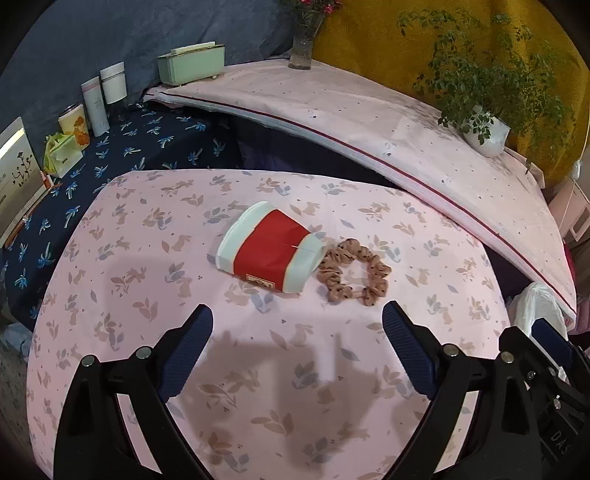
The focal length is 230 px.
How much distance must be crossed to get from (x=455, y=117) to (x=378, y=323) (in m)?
0.558

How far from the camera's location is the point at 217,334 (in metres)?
0.179

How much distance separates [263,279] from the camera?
19.4 centimetres

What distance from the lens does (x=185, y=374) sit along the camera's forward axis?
0.075m

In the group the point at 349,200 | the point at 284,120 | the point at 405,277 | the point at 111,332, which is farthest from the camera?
the point at 284,120

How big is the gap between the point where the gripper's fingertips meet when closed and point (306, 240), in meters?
0.076

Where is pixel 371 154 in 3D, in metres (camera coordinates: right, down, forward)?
(0.123, -0.137, 0.335)

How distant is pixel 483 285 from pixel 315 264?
25.8 centimetres

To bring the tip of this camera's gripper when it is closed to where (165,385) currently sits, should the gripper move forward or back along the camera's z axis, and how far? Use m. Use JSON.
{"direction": "back", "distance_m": 0.072}

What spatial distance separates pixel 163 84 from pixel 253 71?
1.029 ft

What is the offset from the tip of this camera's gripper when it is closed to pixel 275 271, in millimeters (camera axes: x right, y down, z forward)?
(-17, -8, 58)

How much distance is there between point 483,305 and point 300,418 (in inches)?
10.52

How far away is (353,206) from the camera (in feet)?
0.970

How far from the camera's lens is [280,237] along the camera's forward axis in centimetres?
20.5

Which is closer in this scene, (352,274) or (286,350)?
(286,350)

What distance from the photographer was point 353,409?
5.89 inches

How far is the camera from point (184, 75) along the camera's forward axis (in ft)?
1.522

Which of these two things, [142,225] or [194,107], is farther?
[194,107]

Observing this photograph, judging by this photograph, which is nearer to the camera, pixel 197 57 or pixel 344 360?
pixel 344 360

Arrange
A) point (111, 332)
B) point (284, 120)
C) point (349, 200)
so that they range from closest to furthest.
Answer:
point (111, 332)
point (349, 200)
point (284, 120)

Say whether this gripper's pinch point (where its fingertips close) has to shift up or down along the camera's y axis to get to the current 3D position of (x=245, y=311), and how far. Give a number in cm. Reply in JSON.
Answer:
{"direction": "down", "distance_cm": 3.0}

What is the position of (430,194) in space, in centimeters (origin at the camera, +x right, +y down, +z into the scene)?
(21.5, -7.3, 31.2)

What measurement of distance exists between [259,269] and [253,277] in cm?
1.1

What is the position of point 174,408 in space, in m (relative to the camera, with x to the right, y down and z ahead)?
(-0.103, 0.142, 0.132)

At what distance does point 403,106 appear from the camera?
576mm

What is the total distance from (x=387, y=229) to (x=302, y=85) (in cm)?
51.8

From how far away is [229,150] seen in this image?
1.941 ft
